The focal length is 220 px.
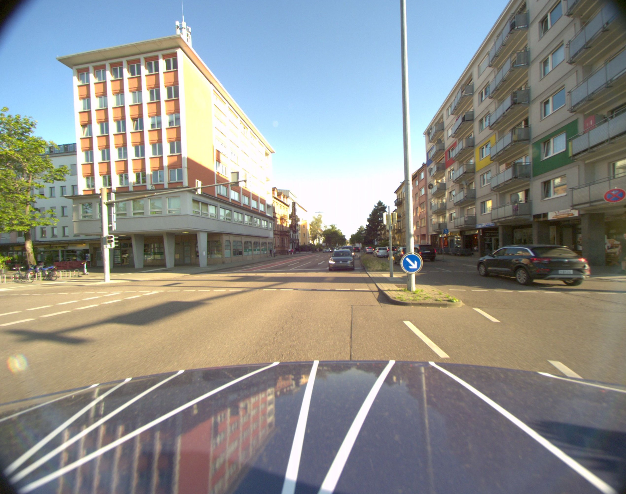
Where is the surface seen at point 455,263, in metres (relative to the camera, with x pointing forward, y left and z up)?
(20.19, -12.95, -1.49)

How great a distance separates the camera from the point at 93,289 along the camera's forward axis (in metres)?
12.7

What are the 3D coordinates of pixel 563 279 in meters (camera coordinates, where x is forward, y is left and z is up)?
(7.22, -8.22, -1.07)

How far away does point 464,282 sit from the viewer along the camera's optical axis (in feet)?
34.0

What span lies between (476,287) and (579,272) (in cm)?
282

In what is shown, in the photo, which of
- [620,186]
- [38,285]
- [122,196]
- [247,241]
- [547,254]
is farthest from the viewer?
[247,241]

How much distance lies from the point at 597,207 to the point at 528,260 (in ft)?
25.3

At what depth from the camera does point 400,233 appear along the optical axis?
59.7 m

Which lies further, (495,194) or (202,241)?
(202,241)

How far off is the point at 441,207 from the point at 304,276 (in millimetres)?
26645

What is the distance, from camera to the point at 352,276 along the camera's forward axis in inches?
519

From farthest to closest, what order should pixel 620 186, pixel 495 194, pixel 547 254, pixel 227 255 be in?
pixel 227 255 → pixel 495 194 → pixel 620 186 → pixel 547 254

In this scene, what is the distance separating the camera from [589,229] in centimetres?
1277

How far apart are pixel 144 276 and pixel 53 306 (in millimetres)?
11502

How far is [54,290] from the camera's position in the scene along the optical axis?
13.1 m

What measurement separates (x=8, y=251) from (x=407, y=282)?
5660 cm

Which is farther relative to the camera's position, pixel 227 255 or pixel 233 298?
pixel 227 255

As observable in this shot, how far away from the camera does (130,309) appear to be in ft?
23.2

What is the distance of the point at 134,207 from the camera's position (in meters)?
23.9

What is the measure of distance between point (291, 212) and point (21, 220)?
48.8m

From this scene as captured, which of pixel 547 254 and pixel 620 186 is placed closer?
pixel 547 254

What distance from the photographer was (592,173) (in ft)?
41.7

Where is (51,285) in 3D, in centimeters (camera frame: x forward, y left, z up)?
(1553, 1783, -261)
